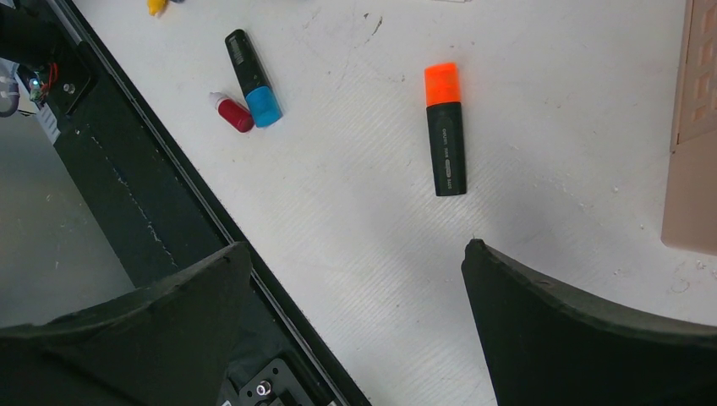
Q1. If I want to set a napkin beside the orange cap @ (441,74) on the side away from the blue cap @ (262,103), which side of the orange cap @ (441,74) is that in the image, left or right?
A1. Right.

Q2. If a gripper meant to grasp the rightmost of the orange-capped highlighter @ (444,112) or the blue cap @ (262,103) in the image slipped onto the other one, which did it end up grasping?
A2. The blue cap.

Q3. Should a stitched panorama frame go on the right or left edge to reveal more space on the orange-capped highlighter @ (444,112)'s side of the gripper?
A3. Right.

